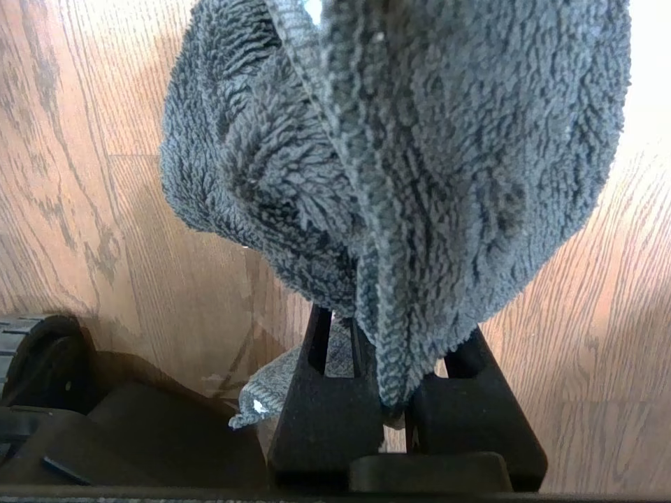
Along the camera's viewing axis, point (526, 356) is 52.1 cm out.
distance from point (611, 362) to point (630, 372) is roughly 3.4 cm
Straight-line distance, point (149, 270) to point (92, 352): 14.2 cm.
